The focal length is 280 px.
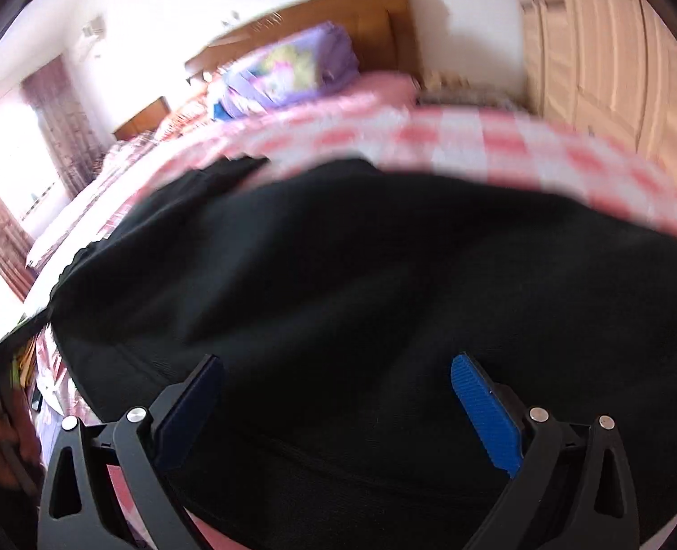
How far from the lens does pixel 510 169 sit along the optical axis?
0.242 metres

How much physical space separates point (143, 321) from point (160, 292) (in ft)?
0.094

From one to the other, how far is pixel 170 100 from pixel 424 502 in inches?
119.63

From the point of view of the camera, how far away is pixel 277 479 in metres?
0.096

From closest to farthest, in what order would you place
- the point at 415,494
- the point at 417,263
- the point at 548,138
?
the point at 415,494 < the point at 417,263 < the point at 548,138

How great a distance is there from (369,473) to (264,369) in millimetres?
71

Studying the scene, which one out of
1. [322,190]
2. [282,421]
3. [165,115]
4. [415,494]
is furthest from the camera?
[165,115]

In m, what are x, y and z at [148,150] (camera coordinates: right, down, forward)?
(-1.774, -1.180, 1.977)

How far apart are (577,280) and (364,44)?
1604 millimetres

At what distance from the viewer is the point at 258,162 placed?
1.168ft

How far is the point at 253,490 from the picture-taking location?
0.303 ft

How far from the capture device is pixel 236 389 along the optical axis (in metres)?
0.126

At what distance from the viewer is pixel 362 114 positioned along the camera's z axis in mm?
423

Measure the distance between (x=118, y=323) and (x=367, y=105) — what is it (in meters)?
0.955

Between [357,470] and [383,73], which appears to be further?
[383,73]

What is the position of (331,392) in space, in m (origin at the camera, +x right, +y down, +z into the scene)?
(-0.003, 0.055, 0.123)

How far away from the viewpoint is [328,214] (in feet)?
0.593

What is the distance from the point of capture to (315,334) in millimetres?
137

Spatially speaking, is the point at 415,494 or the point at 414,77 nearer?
the point at 415,494

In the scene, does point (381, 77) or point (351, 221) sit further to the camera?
point (381, 77)

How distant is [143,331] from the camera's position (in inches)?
6.81

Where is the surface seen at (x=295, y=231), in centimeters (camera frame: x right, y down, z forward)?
(-2.8, -2.8, 17.8)

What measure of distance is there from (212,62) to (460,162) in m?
2.180
